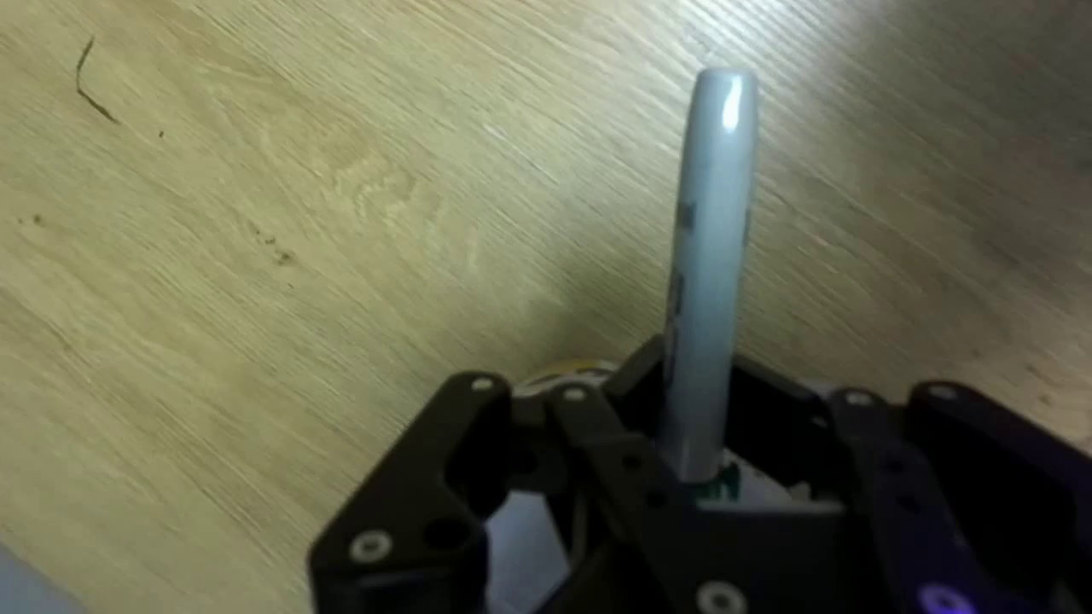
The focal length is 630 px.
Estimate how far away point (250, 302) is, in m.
0.312
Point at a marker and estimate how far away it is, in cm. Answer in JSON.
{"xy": [714, 223], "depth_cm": 12.8}
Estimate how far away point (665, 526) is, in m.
0.083
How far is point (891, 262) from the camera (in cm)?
26.5
